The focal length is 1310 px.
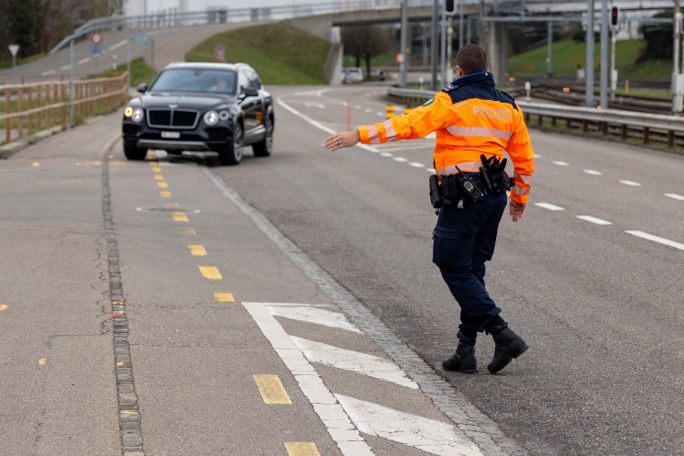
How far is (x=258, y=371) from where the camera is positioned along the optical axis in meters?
6.92

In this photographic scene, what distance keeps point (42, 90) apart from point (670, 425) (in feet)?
83.3

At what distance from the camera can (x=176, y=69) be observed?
23.7 m

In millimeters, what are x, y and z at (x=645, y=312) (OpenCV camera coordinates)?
(2049, 568, 8890)

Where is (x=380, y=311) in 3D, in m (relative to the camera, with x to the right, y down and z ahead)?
(0.26, 0.57, 8.98)

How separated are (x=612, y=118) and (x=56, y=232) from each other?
19.6 metres

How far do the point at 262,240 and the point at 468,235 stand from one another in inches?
226

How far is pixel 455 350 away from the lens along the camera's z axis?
25.3 feet

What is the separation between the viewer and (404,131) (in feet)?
22.2

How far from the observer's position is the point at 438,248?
23.1 ft

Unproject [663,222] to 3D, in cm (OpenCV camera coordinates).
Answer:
(341, -6, 1398)

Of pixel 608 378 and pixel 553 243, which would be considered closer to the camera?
pixel 608 378

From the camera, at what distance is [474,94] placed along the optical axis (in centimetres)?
707

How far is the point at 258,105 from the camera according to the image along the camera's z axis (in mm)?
23417

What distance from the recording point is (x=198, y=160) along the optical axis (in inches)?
915

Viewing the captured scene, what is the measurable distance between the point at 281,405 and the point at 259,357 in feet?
3.56

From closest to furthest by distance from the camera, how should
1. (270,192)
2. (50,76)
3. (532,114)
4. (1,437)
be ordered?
(1,437)
(270,192)
(532,114)
(50,76)

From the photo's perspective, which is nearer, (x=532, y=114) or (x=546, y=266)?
(x=546, y=266)

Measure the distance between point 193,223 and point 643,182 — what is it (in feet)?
26.1

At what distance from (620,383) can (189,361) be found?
2.29m

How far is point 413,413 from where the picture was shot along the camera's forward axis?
623 cm

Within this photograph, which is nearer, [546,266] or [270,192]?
[546,266]

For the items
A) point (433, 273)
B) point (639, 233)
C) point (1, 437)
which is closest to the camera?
point (1, 437)
